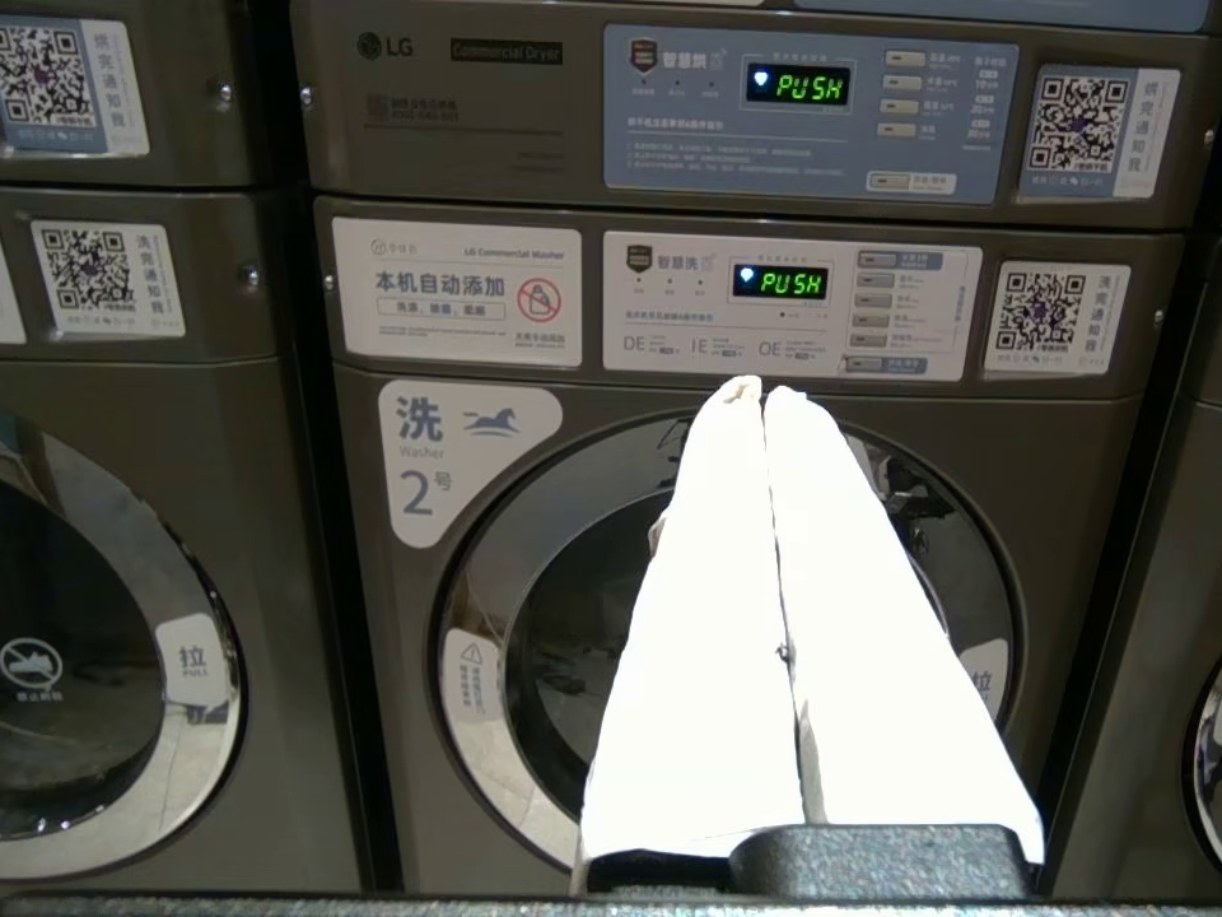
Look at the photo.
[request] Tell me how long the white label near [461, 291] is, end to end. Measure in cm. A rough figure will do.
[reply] about 19 centimeters
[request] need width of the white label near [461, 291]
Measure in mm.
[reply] about 104 millimeters
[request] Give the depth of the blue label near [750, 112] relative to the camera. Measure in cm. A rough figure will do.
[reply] about 58 centimeters
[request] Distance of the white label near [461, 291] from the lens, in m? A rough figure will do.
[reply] about 0.63 meters
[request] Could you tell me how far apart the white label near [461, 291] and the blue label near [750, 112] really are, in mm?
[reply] about 246 millimeters
